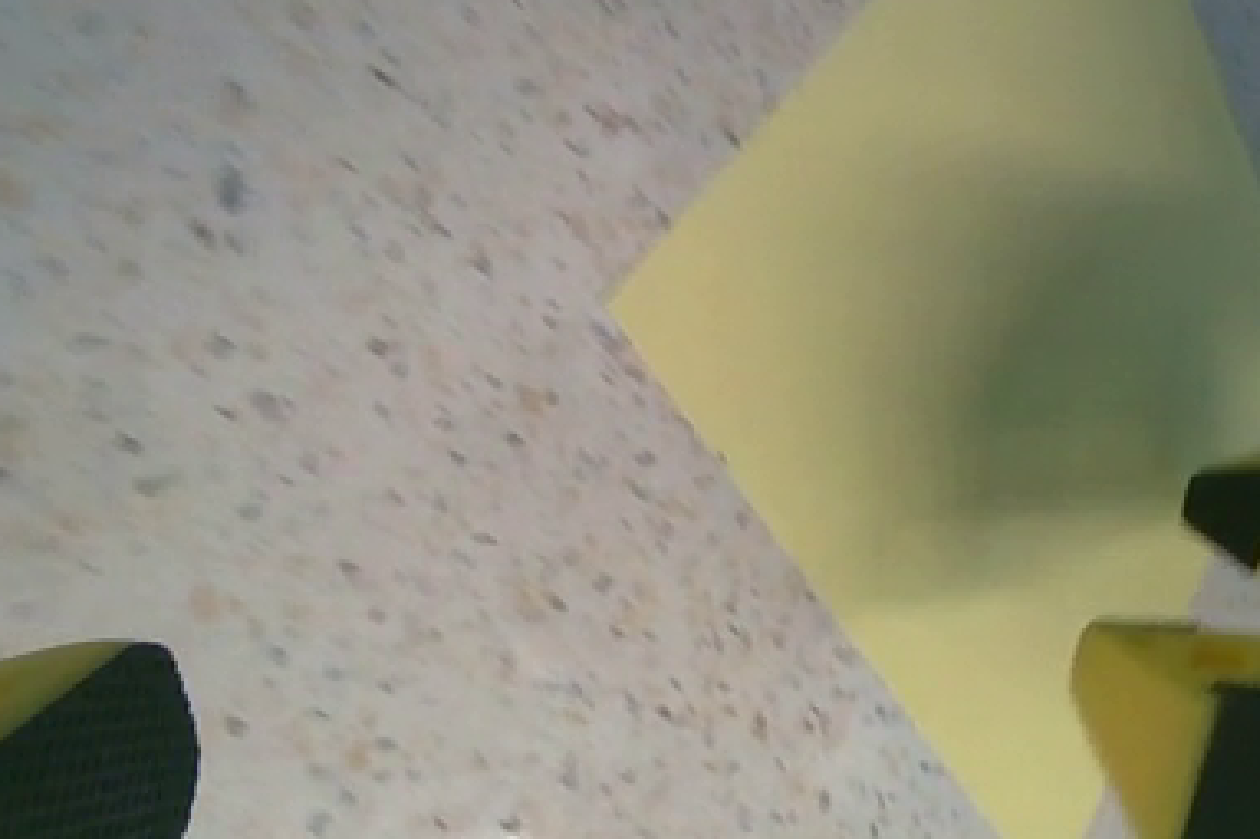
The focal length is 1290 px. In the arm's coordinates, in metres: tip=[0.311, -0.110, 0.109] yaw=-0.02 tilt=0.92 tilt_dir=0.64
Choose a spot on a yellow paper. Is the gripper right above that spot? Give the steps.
Yellow paper: pixel (982, 297)
Going straight down, the gripper lands at: (237, 524)
Gap right in the image ~ 0.157 m
Gap up in the image ~ 0.028 m
Image right, in the arm's axes = (cos(yaw), sin(yaw)) = (cos(-0.02), sin(-0.02)) = (1.000, -0.020)
Image up, in the arm's axes = (-sin(yaw), cos(yaw)) = (0.020, 1.000)
Move = gap right * image right + gap up * image up = 0.157 * (1.000, -0.020) + 0.028 * (0.020, 1.000) = (0.158, 0.025) m
Goal = tip + move = (0.311, -0.110) + (0.158, 0.025) = (0.469, -0.085) m
Distance to move = sqrt(0.158**2 + 0.025**2) = 0.160 m
Lined up (within 0.02 m)? 0.160 >= 0.02, so no
